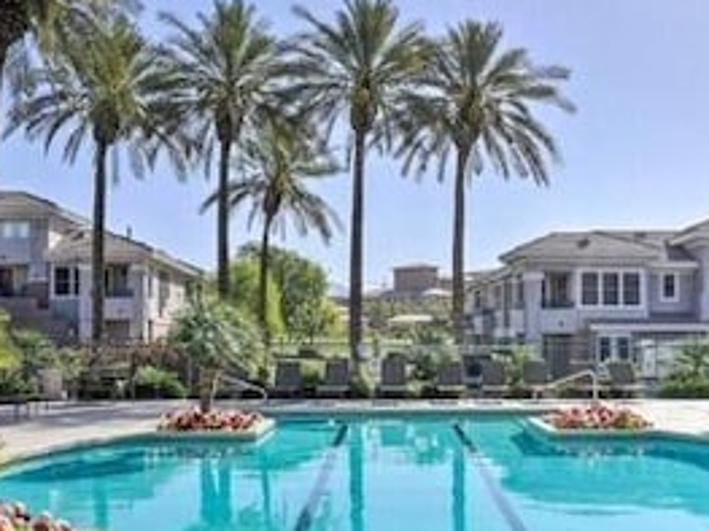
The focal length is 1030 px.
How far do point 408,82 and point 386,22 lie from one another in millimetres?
1895

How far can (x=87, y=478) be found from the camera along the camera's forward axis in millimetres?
15588

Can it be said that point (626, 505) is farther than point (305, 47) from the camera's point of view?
No

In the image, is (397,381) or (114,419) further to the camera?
(397,381)

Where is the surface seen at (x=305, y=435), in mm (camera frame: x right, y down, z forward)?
(-991, 3539, 21247)

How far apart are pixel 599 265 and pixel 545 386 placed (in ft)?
49.9

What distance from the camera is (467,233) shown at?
107ft

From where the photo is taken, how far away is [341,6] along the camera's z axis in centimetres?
3083

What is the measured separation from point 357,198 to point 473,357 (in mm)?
5985

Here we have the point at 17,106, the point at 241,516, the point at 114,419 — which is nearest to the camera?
the point at 241,516

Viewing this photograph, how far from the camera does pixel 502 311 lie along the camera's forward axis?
4859 centimetres

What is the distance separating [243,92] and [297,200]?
333 inches

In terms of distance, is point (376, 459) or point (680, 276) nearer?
point (376, 459)

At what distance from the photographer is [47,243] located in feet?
156

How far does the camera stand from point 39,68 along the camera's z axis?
27375mm

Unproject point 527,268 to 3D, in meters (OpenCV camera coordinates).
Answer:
(7.14, 0.13, 42.16)

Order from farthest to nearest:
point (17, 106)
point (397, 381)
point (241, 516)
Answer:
point (17, 106) > point (397, 381) > point (241, 516)

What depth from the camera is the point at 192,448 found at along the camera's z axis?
1870cm

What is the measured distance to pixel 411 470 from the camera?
16.3 meters

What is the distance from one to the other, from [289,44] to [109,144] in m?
6.27

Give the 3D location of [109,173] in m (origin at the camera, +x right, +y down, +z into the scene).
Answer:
(-7.73, -2.87, 33.11)

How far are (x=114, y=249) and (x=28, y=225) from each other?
4.21 metres

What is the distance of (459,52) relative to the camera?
3169cm
